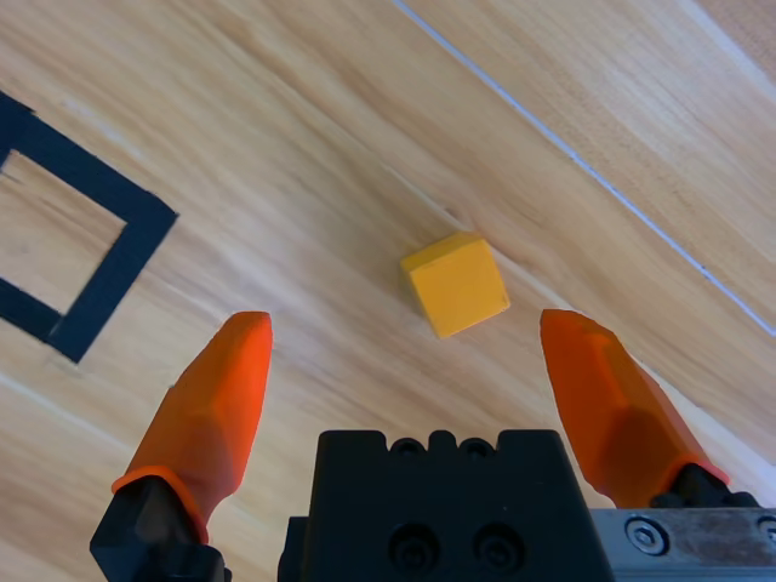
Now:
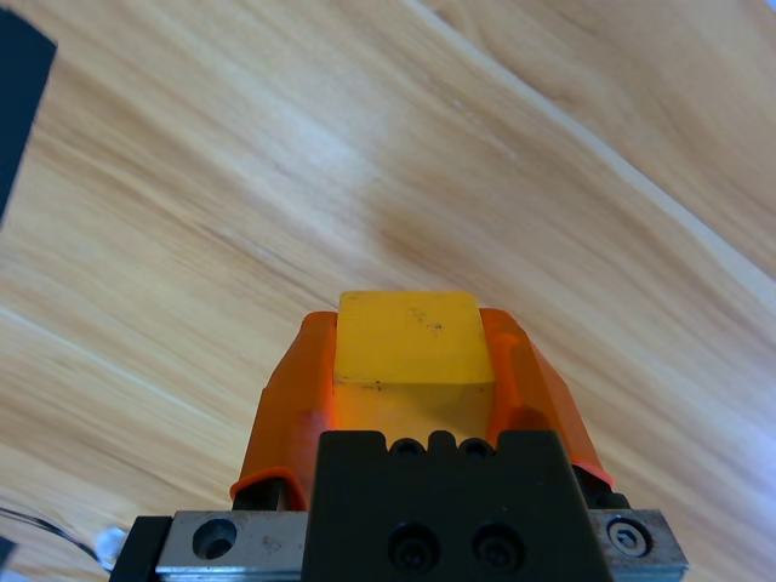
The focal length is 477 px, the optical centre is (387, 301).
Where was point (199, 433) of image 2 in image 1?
[228, 528]
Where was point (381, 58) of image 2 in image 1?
[409, 235]
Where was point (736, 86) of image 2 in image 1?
[627, 260]
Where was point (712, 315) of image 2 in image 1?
hidden
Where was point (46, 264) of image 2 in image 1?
[122, 376]
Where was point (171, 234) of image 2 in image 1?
hidden
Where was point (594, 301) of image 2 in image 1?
[553, 400]
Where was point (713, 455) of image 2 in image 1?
hidden
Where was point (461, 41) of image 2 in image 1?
[461, 227]
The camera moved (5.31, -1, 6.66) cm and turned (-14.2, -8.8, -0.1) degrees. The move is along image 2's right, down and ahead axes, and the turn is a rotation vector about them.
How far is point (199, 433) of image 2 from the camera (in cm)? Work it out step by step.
Match in image 1: (228, 528)
Lens distortion: small
Corrected for the turn = (228, 528) rotated by (14.2, 8.8, 0.1) degrees = (315, 390)
Shift in x = 315 - 199 = 116 px
Pixels from centre = 315 - 387 = -72 px
Depth = (focal length × move right - pixels from centre × move ahead) / shift = (477 × 5.31 - (-72) × 6.66) / 116 = (2532.87 - (-479.52)) / 116 = 3012.39 / 116 = 26.0 cm
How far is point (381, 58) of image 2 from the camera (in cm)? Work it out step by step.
Match in image 1: (409, 235)
Lens distortion: small
Corrected for the turn = (409, 235) rotated by (14.2, 8.8, 0.1) degrees = (488, 105)
Shift in x = 488 - 381 = 107 px
Pixels from centre = 488 - 387 = 101 px
Depth = (focal length × move right - pixels from centre × move ahead) / shift = (477 × 5.31 - 101 × 6.66) / 107 = (2532.87 - 672.66) / 107 = 1860.21 / 107 = 17.4 cm
